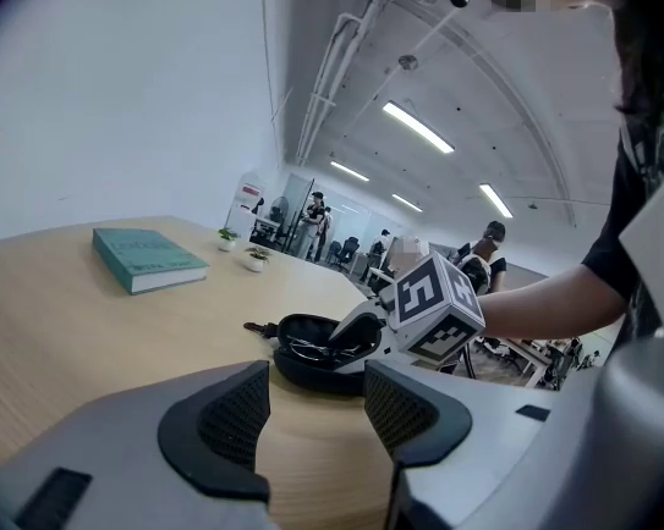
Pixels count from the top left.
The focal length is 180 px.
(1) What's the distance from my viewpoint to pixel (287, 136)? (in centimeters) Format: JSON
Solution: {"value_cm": 380.3}
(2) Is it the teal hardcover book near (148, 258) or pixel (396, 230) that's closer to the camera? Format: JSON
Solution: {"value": "teal hardcover book near (148, 258)"}
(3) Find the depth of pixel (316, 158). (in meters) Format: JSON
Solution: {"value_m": 4.970}
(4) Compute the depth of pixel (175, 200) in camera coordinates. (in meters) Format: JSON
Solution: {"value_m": 0.837}
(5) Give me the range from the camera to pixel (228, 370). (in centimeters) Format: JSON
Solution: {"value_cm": 7.1}
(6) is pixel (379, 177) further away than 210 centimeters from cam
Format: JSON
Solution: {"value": true}
